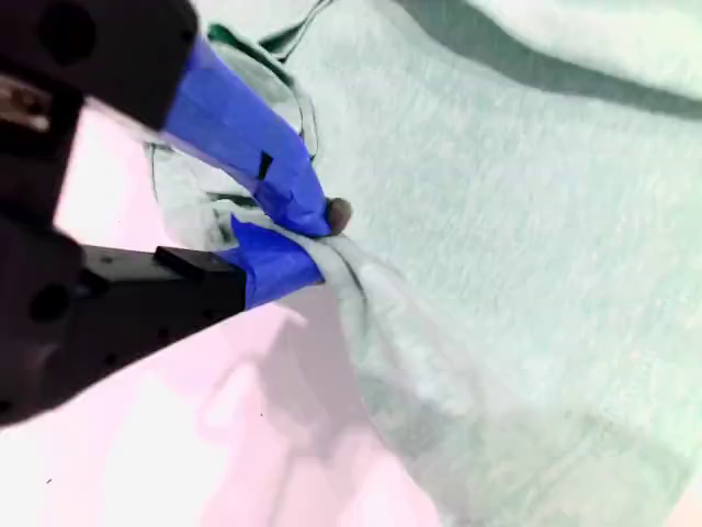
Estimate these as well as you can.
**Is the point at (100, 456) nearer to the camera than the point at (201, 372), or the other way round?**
the point at (201, 372)

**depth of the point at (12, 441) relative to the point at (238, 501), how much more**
9.5 centimetres

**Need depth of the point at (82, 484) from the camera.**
25.6 centimetres

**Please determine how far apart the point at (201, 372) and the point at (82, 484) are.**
11.2 centimetres

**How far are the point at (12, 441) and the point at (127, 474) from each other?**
11.2 centimetres

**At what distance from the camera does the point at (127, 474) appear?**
23.9 centimetres

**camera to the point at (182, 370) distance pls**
22.4 centimetres

